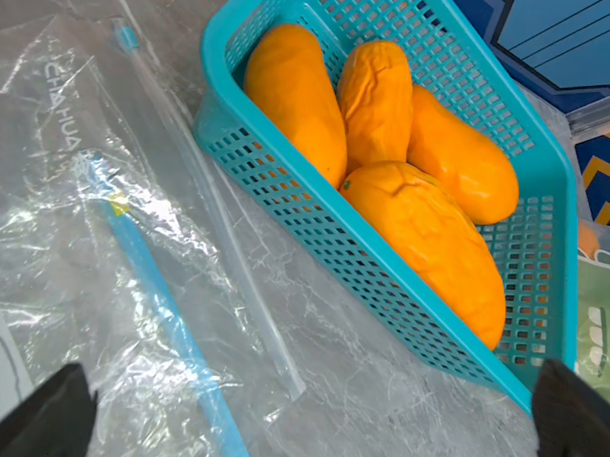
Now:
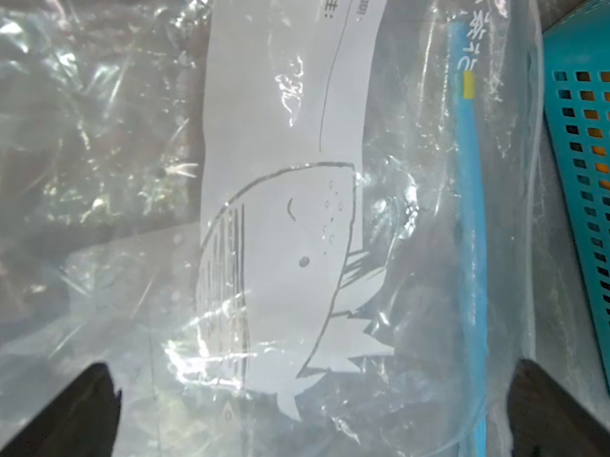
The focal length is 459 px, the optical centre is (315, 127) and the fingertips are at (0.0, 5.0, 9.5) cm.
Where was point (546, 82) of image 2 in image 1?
[211, 153]
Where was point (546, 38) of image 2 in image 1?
[196, 123]
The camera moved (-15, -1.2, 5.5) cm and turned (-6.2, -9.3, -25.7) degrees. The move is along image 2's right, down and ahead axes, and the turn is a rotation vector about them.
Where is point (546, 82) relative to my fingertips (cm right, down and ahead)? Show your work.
Same point in image 1: (211, 153)
Lens distortion: small
With the camera's turn undone = (211, 153) rotated by (6.2, 9.3, 25.7) degrees = (294, 74)
Shift in x = 294 − 546 = -252 px
Pixels from centre = 294 − 315 = -21 px
Depth = (focal length × move right − pixels from centre × move ahead) ÷ shift = (459 × (-15) − (-21) × 5.5) ÷ (-252) = (-6885 − (-115.5)) ÷ (-252) = -6769.5 ÷ (-252) = 26.9 cm
Right of the camera ≈ 13.7 cm
Down from the camera ≈ -2.4 cm
From the fingertips = (right, down, depth) − fingertips = (13.7, -2.4, 26.9) − (0.0, 5.0, 9.5) = (13.7, -7.4, 17.4) cm
If I closed now, would that point be between the fingertips? no
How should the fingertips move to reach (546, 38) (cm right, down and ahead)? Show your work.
Same point in image 1: (196, 123)
Lens distortion: small
With the camera's turn undone = (196, 123) rotated by (6.2, 9.3, 25.7) degrees = (294, 41)
Shift in x = 294 − 546 = -252 px
Pixels from centre = 294 − 315 = -21 px
Depth = (focal length × move right − pixels from centre × move ahead) ÷ shift = (459 × (-15) − (-21) × 5.5) ÷ (-252) = (-6885 − (-115.5)) ÷ (-252) = -6769.5 ÷ (-252) = 26.9 cm
Right of the camera ≈ 13.6 cm
Down from the camera ≈ -4.9 cm
From the fingertips = (right, down, depth) − fingertips = (13.6, -4.9, 26.9) − (0.0, 5.0, 9.5) = (13.6, -9.9, 17.4) cm
If I closed now, would that point be between the fingertips? no
